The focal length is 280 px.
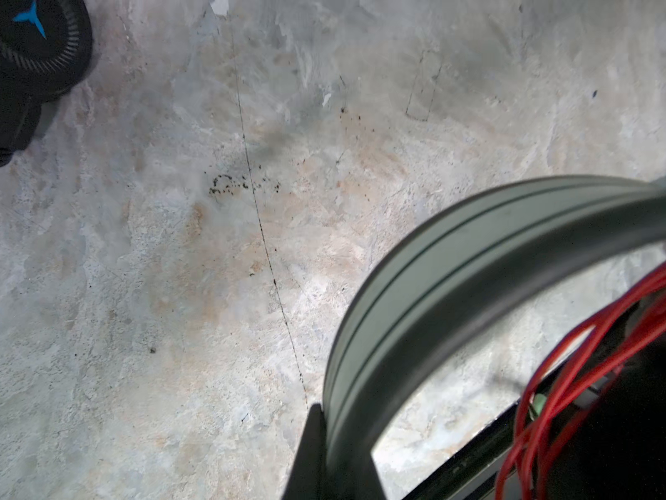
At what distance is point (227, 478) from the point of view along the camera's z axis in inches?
8.86

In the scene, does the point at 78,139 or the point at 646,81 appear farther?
the point at 646,81

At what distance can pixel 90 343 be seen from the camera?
223mm

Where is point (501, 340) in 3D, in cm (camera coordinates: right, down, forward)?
(14.3, 7.2, 23.8)

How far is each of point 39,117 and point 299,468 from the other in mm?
287

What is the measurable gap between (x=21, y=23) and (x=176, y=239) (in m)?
0.147

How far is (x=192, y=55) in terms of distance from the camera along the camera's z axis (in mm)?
233

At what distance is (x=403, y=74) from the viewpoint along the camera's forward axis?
240mm

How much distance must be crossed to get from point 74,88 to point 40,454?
10.98 inches

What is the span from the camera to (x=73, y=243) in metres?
0.225

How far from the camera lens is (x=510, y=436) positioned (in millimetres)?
237

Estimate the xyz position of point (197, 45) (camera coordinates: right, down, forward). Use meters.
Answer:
(-0.112, -0.157, 0.233)

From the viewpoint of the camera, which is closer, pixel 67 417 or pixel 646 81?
pixel 67 417

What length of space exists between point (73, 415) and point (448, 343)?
1.009 feet

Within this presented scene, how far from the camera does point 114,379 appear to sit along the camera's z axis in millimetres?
223

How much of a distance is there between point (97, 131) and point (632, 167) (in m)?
0.451

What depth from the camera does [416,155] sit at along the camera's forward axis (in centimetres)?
23.9

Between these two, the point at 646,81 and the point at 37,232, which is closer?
the point at 37,232

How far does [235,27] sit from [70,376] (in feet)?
0.980

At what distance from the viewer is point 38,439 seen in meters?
0.219

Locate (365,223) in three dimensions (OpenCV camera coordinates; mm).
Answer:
(27, -20, 235)
